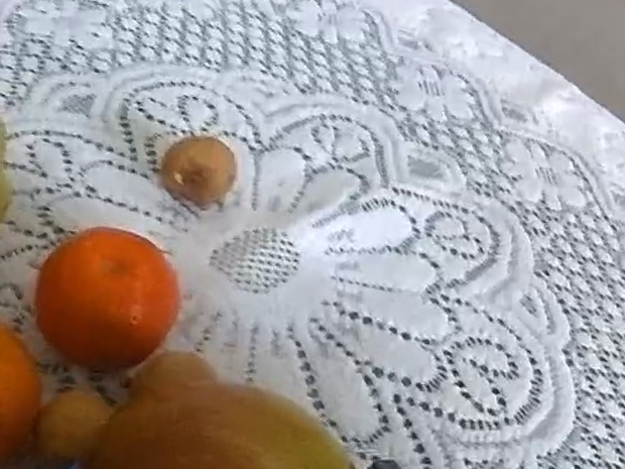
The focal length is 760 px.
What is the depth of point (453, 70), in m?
0.403
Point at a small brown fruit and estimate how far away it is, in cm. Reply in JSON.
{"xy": [199, 164], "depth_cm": 27.4}
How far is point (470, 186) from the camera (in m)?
0.335
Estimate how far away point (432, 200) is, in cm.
32.1
